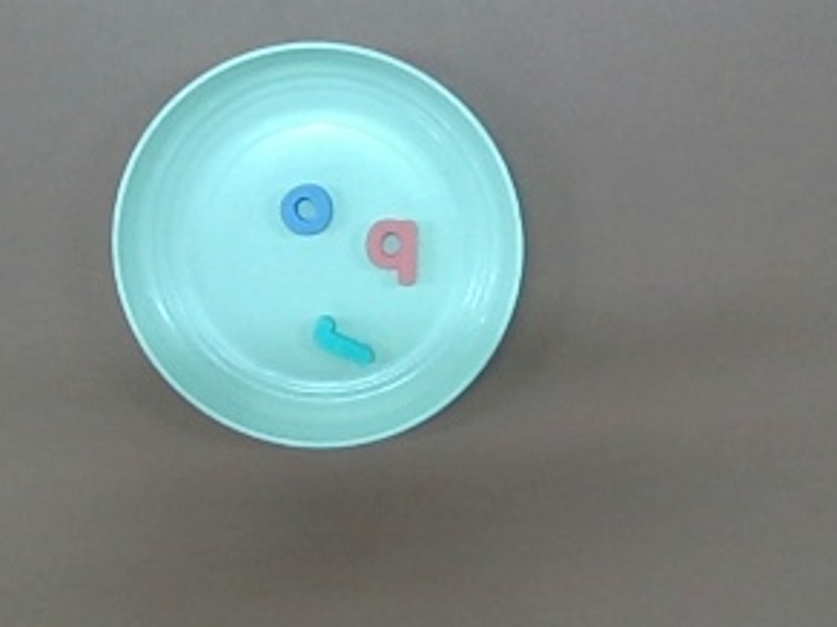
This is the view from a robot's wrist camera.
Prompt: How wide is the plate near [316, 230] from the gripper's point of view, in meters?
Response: 0.197 meters

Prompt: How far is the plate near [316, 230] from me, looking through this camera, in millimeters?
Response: 550 millimeters

